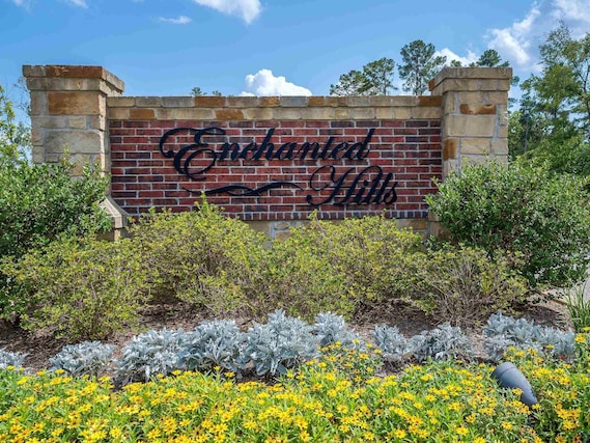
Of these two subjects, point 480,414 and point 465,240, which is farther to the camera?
point 465,240

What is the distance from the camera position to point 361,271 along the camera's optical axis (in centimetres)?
435

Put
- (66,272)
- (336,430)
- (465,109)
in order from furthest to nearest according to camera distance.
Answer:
(465,109), (66,272), (336,430)

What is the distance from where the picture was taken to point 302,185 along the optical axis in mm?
6054

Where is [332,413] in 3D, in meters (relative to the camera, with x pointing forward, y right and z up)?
(2.04, 0.17, -0.85)

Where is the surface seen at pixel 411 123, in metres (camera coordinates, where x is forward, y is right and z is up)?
(6.13, 1.55, 1.30)

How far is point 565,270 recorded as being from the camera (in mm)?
4520

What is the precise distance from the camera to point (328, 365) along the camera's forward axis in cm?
271

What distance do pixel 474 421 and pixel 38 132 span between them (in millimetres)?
5599

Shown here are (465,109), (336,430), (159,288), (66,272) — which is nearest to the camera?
(336,430)

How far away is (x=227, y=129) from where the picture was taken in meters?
6.02

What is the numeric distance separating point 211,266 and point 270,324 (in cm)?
151

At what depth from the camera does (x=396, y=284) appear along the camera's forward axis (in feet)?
14.1

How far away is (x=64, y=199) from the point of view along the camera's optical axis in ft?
14.8

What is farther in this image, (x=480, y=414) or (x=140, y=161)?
(x=140, y=161)

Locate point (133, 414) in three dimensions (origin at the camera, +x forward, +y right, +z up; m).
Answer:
(2.11, -0.74, -0.88)

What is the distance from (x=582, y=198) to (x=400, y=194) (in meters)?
2.10

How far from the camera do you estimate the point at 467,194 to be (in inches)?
189

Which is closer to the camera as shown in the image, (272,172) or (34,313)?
(34,313)

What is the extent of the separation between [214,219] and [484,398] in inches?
132

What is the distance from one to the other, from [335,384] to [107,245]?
8.82 feet

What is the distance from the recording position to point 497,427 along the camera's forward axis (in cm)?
206

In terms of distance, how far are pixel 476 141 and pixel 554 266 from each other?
203cm
